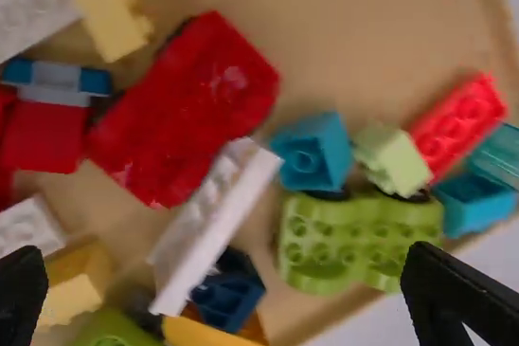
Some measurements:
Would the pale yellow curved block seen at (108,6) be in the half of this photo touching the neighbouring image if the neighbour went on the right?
no
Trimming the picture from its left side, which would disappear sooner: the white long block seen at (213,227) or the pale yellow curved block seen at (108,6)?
the pale yellow curved block
